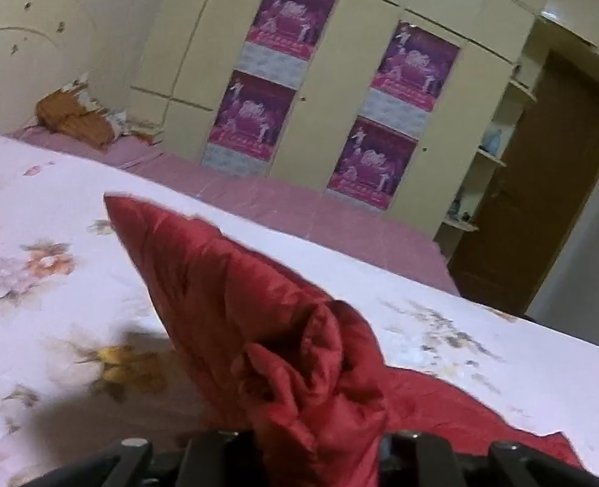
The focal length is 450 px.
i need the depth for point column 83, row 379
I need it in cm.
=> Its depth is about 30.1 cm.
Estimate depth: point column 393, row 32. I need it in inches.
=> Estimated at 90.9 in.
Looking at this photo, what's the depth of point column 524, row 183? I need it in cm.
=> The camera is 296.0 cm from point column 524, row 183.
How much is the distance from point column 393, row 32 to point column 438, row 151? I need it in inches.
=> Around 29.3 in, point to point.
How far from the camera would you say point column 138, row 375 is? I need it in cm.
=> I'd estimate 32.7 cm.
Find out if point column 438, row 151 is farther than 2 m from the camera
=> Yes
